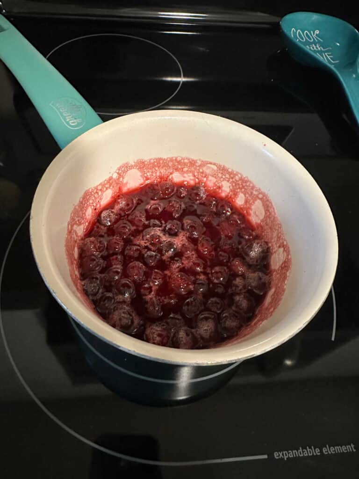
The pot rim measures 16 centimetres across.
